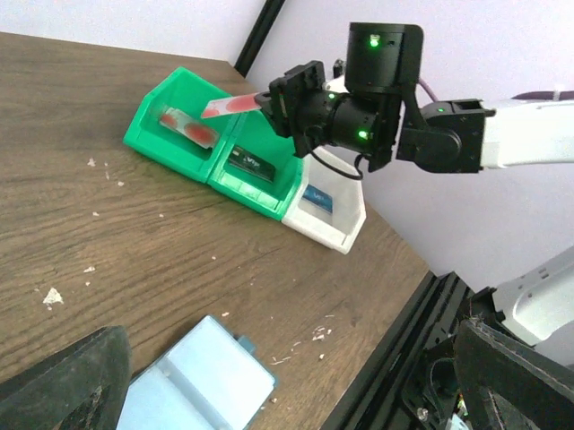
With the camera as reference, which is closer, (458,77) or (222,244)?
(222,244)

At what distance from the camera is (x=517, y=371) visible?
69 mm

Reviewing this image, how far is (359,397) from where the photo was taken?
1.381 feet

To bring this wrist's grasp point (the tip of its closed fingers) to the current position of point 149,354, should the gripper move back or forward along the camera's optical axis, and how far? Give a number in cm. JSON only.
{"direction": "forward", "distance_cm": 23.1}

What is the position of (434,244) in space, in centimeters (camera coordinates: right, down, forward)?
(31.9, 5.8, 77.8)

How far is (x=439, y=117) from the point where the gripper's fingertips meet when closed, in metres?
0.287

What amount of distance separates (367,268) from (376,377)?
0.196m

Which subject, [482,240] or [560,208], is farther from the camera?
[482,240]

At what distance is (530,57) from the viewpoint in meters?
0.604

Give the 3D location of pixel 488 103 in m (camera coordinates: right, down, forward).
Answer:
(0.186, -0.108, 0.327)

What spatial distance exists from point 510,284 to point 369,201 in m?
0.440

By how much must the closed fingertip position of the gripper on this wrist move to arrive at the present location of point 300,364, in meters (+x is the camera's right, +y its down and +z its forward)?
(0.010, 0.135, 0.312)

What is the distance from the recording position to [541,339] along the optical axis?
0.395m

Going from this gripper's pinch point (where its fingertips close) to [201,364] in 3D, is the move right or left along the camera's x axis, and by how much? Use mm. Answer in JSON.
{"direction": "left", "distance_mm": 83}

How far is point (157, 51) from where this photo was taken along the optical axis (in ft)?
2.428

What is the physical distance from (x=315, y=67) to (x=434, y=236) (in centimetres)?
51.9

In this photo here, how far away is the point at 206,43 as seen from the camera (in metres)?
0.821

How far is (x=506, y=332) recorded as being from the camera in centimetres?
40.4

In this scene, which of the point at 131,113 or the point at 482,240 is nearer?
the point at 131,113

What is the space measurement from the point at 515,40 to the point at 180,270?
0.672 metres

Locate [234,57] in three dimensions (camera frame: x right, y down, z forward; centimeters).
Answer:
(-14.8, -42.4, 92.4)

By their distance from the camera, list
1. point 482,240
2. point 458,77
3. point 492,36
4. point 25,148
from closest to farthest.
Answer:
point 25,148, point 492,36, point 458,77, point 482,240

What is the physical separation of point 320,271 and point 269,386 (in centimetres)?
22.1

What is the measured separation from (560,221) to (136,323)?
71.7 centimetres

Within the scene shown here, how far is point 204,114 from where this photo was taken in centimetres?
48.5

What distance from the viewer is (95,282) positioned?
0.344 metres

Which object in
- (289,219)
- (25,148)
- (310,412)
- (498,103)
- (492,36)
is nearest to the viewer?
(498,103)
